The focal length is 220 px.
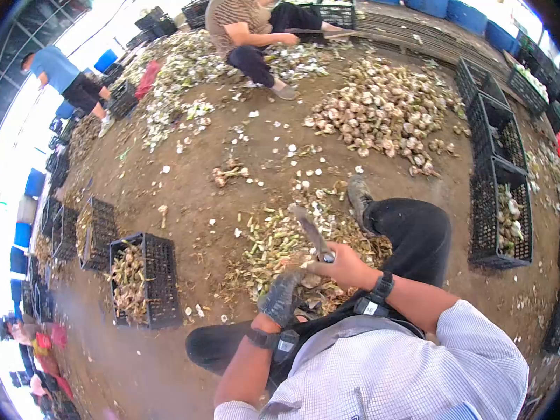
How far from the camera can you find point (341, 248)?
40.7 centimetres

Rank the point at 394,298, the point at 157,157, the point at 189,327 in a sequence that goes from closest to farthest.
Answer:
the point at 394,298 < the point at 189,327 < the point at 157,157

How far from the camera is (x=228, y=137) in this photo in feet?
3.572

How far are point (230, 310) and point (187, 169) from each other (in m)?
0.768

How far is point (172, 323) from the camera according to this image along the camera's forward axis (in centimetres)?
82.1

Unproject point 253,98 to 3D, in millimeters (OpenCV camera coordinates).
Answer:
(-150, -650, 1130)

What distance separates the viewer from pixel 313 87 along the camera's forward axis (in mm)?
1038

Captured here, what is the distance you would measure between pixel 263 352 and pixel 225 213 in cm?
70.1

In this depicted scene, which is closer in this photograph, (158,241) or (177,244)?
(158,241)

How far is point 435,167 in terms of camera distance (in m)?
0.766

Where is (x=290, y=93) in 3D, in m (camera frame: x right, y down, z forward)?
(0.064, -0.638, 1.055)

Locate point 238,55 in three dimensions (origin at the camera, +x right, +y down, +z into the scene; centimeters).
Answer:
(-18.6, -71.8, 79.3)

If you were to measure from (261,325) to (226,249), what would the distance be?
1.859 feet

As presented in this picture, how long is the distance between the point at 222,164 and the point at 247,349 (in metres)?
0.895

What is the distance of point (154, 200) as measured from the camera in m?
1.077

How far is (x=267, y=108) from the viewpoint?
1086 mm

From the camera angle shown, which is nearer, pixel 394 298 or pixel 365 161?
pixel 394 298

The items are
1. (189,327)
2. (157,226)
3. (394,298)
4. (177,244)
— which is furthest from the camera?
(157,226)

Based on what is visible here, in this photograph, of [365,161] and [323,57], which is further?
[323,57]

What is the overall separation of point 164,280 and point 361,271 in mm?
830

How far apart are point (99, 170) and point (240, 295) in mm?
1621

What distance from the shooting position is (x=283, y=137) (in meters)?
1.012

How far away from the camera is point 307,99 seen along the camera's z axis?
1052mm
